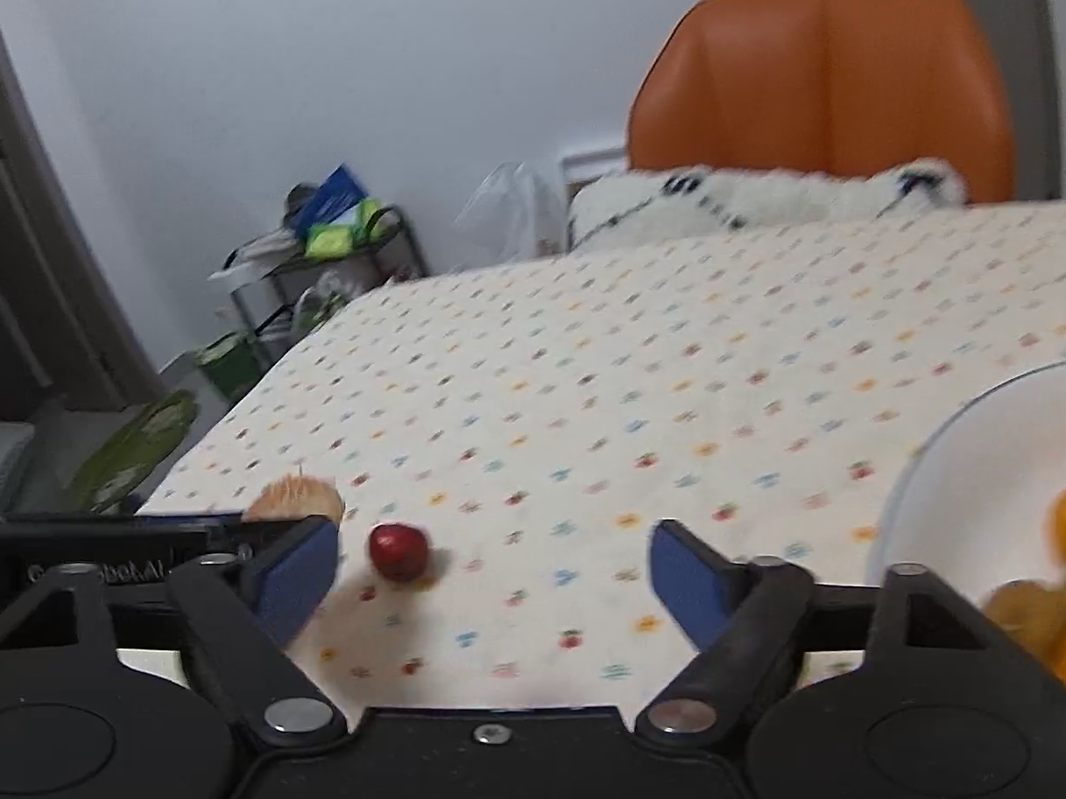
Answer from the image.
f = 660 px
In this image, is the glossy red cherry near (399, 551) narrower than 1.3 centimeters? no
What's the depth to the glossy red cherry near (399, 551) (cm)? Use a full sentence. The camera sees the glossy red cherry near (399, 551) at a depth of 23.9 centimeters.
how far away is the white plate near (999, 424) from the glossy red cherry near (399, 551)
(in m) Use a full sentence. Between the glossy red cherry near (399, 551) and the white plate near (999, 424), the distance is 0.219 meters.
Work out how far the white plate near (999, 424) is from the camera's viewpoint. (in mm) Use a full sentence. From the lens, the white plate near (999, 424) is about 166 millimeters away.
